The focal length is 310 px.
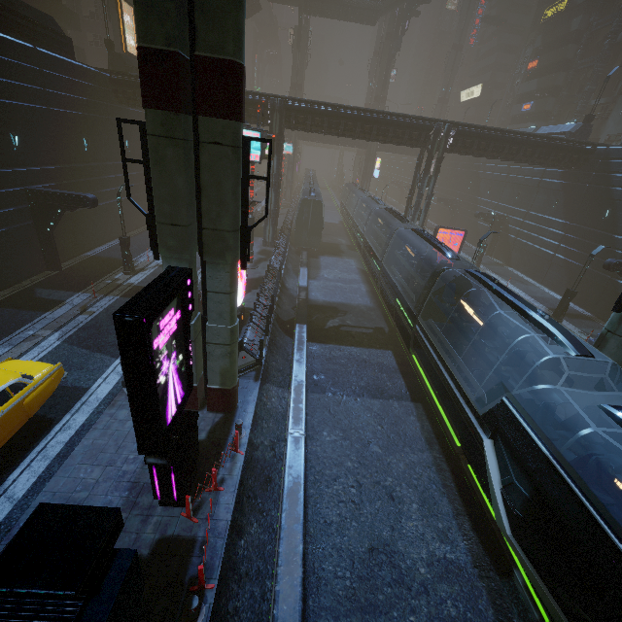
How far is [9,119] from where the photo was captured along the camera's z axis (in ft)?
53.5

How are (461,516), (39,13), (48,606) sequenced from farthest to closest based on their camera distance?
1. (39,13)
2. (461,516)
3. (48,606)

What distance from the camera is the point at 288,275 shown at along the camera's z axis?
25.7 m

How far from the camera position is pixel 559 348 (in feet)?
62.0

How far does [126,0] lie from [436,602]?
4383 centimetres

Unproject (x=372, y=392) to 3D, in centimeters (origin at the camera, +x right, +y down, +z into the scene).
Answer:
(295, 389, 1489)

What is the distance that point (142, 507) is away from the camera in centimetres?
810

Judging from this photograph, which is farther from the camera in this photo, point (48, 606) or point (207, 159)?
point (207, 159)

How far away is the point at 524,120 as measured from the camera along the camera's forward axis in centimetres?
4975

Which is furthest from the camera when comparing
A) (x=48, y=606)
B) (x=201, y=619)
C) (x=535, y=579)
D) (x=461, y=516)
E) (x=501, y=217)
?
(x=501, y=217)

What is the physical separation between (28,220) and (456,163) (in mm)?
54043

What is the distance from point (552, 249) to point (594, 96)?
30538 millimetres

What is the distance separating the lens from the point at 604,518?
18.9 ft

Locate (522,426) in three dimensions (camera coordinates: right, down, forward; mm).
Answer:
(5334, 2906, 7848)

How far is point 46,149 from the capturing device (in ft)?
61.7

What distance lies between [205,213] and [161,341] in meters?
3.69

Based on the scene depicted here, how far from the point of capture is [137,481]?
28.5 ft

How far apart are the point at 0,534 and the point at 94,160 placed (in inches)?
967

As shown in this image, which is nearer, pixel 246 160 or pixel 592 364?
pixel 246 160

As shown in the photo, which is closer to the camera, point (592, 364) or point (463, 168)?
point (592, 364)

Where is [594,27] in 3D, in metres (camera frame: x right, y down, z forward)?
(36.07, -36.07, 39.59)

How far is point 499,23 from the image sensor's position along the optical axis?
57.6 metres

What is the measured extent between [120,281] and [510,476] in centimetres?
2154
